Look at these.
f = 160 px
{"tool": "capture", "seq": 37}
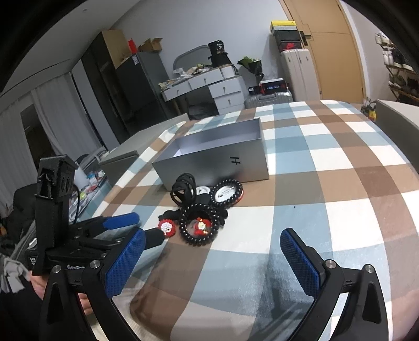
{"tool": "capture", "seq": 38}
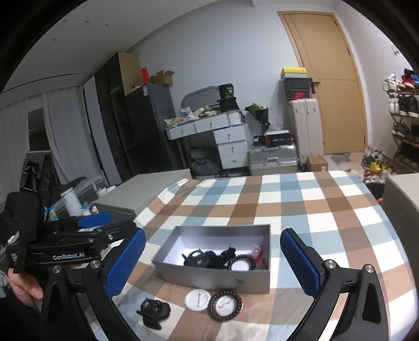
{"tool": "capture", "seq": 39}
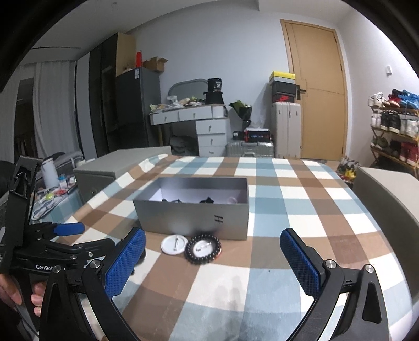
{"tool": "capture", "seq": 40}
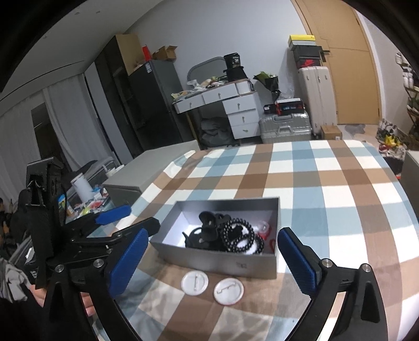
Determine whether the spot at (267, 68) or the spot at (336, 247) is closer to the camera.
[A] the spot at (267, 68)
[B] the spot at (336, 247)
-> [B] the spot at (336, 247)
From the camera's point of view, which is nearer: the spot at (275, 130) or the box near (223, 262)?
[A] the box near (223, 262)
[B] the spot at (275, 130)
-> [A] the box near (223, 262)
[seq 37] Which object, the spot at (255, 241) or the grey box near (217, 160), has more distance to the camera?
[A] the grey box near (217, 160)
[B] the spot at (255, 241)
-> [A] the grey box near (217, 160)
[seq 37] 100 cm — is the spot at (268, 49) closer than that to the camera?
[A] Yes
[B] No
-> [B] No
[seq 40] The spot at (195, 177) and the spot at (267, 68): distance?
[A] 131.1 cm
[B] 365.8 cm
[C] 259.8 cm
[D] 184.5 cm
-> [D] 184.5 cm
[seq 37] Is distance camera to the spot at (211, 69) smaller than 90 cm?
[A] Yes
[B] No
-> [B] No
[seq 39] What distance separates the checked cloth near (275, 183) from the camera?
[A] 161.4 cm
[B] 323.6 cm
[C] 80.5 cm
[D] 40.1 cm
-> [D] 40.1 cm
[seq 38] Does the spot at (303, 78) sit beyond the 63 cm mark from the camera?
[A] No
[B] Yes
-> [B] Yes
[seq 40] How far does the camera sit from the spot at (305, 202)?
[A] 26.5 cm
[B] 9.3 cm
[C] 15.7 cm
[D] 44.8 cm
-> [A] 26.5 cm
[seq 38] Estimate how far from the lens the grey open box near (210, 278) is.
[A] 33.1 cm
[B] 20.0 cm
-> [B] 20.0 cm
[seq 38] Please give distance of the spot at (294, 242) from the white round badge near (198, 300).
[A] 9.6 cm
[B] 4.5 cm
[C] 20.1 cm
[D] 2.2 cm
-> [C] 20.1 cm
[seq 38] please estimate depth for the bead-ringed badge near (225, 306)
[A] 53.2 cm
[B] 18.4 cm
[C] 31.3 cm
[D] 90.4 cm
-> [B] 18.4 cm
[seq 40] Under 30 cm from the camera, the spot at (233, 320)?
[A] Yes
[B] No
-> [A] Yes
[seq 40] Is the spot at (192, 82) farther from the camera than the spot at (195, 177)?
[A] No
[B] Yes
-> [B] Yes
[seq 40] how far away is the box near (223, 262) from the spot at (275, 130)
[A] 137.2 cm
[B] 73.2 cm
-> [A] 137.2 cm
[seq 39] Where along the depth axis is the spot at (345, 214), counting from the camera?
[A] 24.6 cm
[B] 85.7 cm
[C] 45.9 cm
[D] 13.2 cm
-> [A] 24.6 cm
